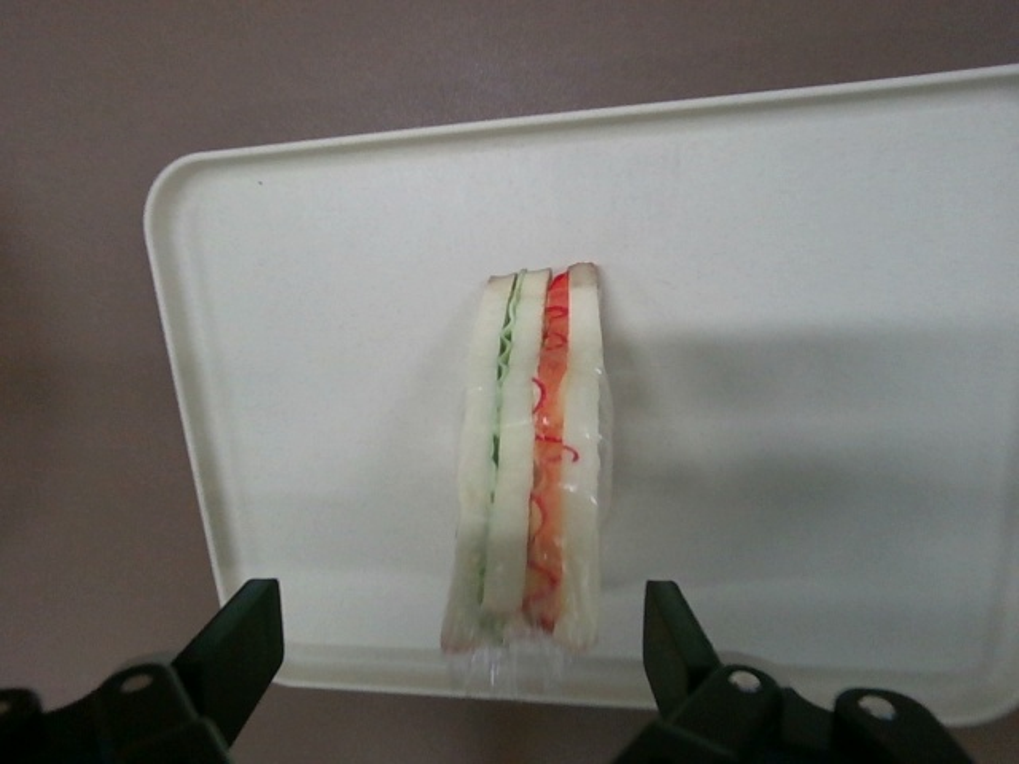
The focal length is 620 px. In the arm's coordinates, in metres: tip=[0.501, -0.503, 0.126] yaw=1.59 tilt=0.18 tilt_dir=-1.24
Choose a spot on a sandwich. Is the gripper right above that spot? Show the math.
Sandwich: at (535, 462)
Going straight down, the gripper lands at: (491, 536)
Error right in the picture: about 0.012 m
Error up in the picture: about 0.022 m
Picture right, in the arm's axes = (cos(yaw), sin(yaw)) = (cos(1.59), sin(1.59)) = (-0.019, 1.000)
Picture up, in the arm's axes = (-sin(yaw), cos(yaw)) = (-1.000, -0.019)
Move = error right * picture right + error up * picture up = 0.012 * (-0.019, 1.000) + 0.022 * (-1.000, -0.019) = (-0.022, 0.012) m
New position = tip + move = (0.501, -0.503) + (-0.022, 0.012) = (0.479, -0.491) m
Length of the move = sqrt((-0.022)^2 + 0.012^2) = 0.025 m
Lined up (within 0.02 m)? 0.025 >= 0.02, so no
